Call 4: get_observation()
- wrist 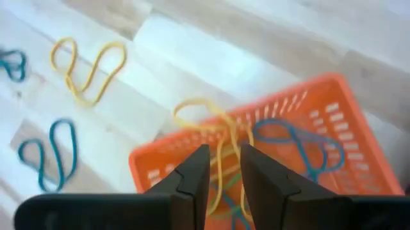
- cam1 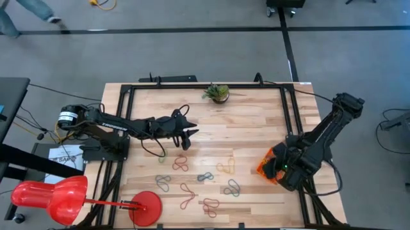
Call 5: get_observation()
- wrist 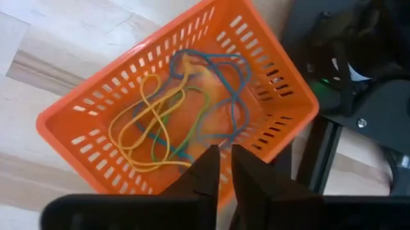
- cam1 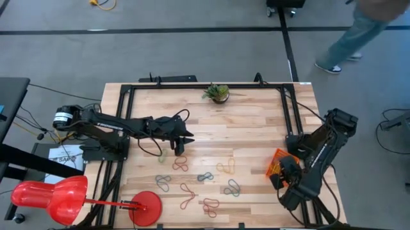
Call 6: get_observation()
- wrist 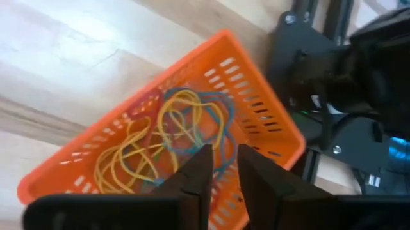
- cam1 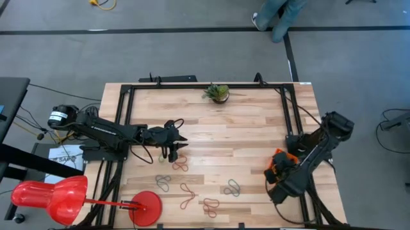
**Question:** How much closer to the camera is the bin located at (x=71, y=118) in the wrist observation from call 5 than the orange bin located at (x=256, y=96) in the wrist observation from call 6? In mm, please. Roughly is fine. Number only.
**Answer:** 38

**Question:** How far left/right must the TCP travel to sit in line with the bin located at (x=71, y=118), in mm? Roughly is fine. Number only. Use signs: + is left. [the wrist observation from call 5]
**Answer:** 94

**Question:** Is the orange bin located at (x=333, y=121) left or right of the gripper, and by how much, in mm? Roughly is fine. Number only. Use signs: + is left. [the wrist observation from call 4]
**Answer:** -87

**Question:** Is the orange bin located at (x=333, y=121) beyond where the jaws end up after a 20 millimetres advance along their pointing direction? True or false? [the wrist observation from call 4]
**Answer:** True

